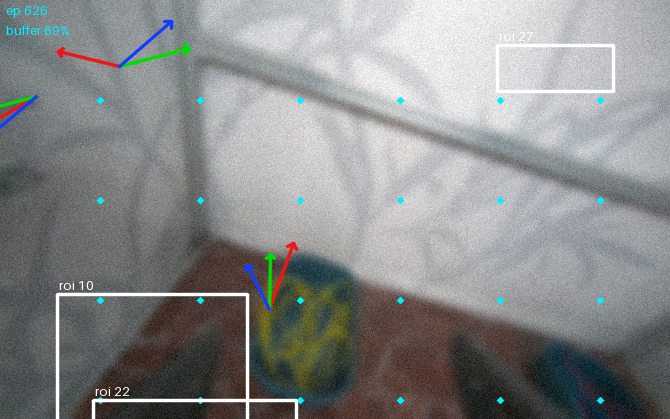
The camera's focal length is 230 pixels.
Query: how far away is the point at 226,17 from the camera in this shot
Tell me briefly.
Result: The point at 226,17 sits 38.3 centimeters from the camera.
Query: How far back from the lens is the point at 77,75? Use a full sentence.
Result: In camera coordinates, the point at 77,75 has a depth of 26.9 centimeters.
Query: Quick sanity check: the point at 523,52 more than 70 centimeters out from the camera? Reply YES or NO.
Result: NO
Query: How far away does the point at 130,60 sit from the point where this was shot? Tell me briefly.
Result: The point at 130,60 is at a depth of 32.5 centimeters.
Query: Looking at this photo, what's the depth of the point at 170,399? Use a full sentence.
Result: From the viewpoint of this photo, the point at 170,399 is 6.9 centimeters away.
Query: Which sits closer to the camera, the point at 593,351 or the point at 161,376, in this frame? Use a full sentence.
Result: Of the point at 161,376 and the point at 593,351, the one nearer the lens is the point at 161,376.
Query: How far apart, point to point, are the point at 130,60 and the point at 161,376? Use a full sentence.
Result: The distance from the point at 130,60 to the point at 161,376 is 41.8 centimeters.
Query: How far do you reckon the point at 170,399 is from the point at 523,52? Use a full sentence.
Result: Taking depth into account, the point at 170,399 and the point at 523,52 are 54.0 centimeters apart.
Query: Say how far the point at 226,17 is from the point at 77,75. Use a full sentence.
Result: Between the point at 226,17 and the point at 77,75, the distance is 22.1 centimeters.
